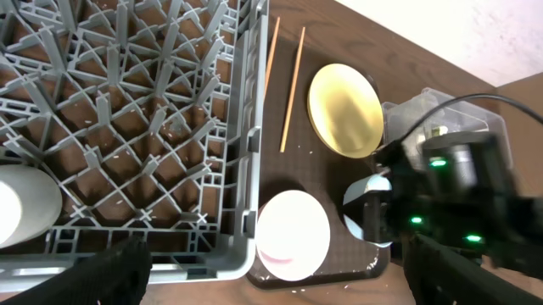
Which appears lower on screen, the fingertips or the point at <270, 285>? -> The point at <270, 285>
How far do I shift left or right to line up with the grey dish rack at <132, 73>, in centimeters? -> Left by 17.8 centimeters
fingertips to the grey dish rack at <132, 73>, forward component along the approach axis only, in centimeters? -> 28.4 centimeters
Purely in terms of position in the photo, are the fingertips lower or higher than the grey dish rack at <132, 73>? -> Lower
